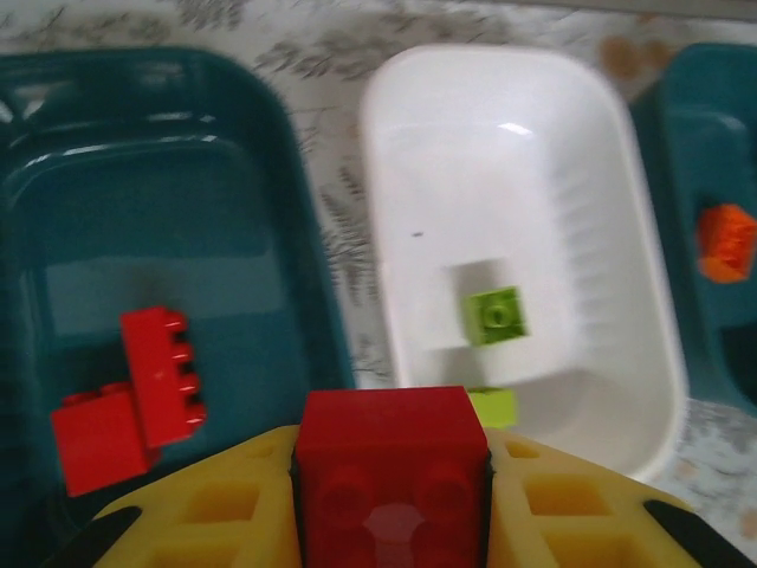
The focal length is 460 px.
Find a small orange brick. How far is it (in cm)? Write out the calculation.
Position in the image: (726, 231)
Endpoints: (727, 205), (727, 282)
Size in the image = 282 - 205 = 77 px
Actual size ≈ 5.6 cm
Distance from the camera = focal length * actual size / size in the image = 460 * 5.6 / 77 = 33.5 cm
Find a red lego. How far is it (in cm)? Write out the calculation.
Position in the image: (390, 470)
Endpoints: (297, 477), (486, 477)
Size in the image = 486 - 297 = 189 px
Actual size ≈ 3.0 cm
Distance from the camera = focal length * actual size / size in the image = 460 * 3.0 / 189 = 7.3 cm
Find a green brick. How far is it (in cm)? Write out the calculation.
Position in the image: (495, 320)
Endpoints: (466, 323), (521, 310)
Size in the image = sqrt((521 - 466)^2 + (323 - 310)^2) = 57 px
Actual size ≈ 3.4 cm
Distance from the camera = focal length * actual size / size in the image = 460 * 3.4 / 57 = 27.4 cm
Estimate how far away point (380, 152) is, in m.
0.292
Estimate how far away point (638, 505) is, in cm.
6.1
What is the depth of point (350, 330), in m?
0.276
